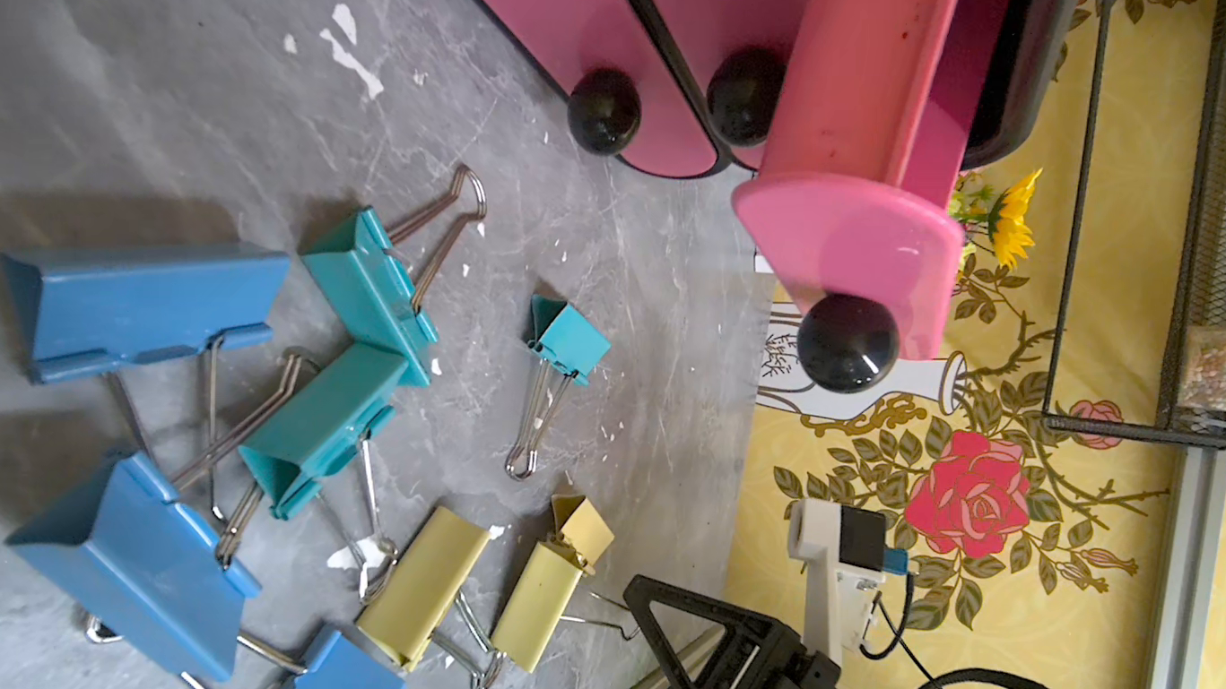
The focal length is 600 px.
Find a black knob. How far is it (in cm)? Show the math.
Location: (601, 101)
Opposite edges: (569, 111), (640, 111)
Size in pixels = 640 - 569 = 71 px
Actual size ≈ 2.9 cm
Depth = focal length × actual size / size in pixels = 600 × 2.9 / 71 = 24.5 cm
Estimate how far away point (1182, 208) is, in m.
0.58
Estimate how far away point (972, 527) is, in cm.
64.0
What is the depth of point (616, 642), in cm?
42.9
